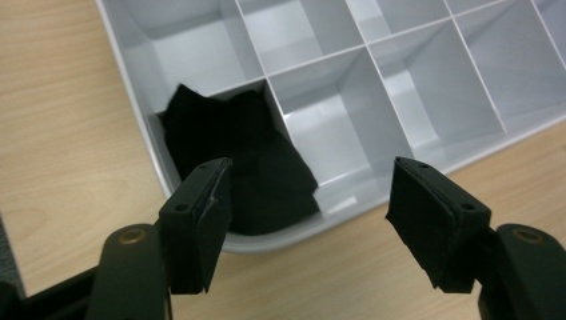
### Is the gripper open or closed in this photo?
The gripper is open.

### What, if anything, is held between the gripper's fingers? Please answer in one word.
Nothing.

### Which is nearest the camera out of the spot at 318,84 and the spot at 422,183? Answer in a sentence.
Weighing the spot at 318,84 against the spot at 422,183 for camera distance, the nearer is the spot at 422,183.

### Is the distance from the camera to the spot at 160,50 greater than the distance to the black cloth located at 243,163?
Yes.

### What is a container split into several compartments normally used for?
It is normally used for sorting and storing small items separately.

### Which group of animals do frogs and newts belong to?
Frogs and newts are amphibians.

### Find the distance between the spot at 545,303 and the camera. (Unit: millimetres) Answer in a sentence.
Looking through the camera, the spot at 545,303 is about 48 mm away.

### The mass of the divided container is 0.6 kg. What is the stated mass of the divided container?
0.6 kg

